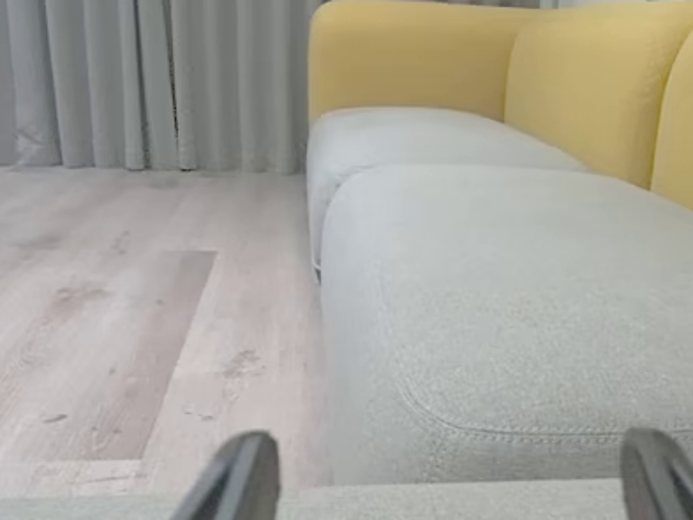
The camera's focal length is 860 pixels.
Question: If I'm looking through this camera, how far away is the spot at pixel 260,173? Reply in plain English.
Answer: Around 3.64 meters.

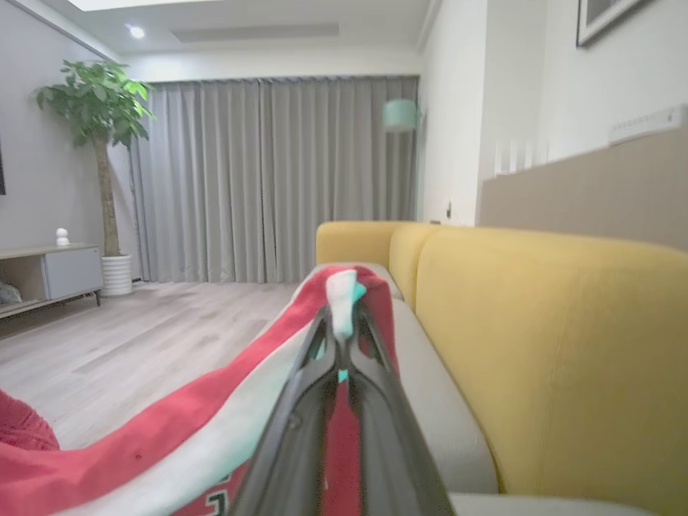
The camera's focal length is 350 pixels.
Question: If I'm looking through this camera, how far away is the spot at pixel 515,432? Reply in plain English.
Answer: Around 0.57 meters.

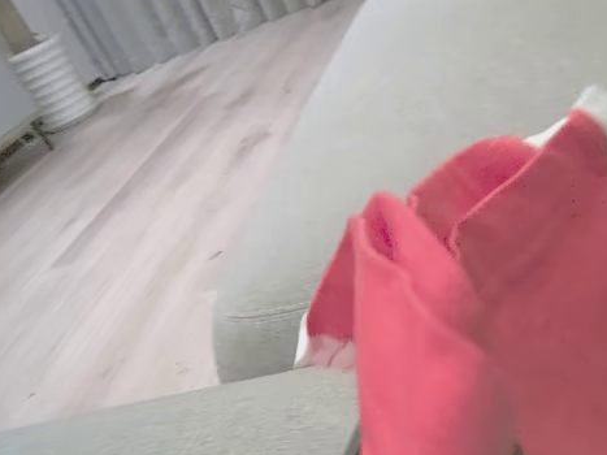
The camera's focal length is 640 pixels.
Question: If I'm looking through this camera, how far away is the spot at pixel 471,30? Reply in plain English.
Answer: Around 0.80 meters.

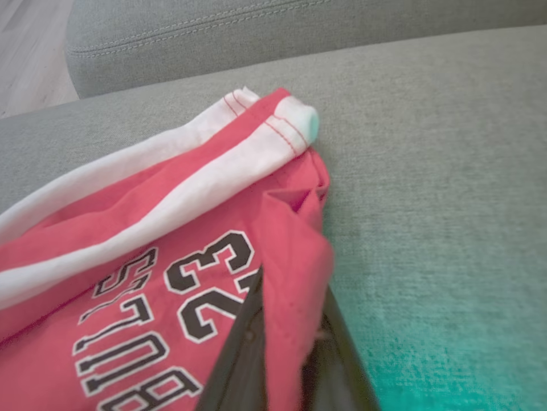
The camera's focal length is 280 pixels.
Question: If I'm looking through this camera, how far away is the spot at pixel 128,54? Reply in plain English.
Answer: Around 0.32 meters.

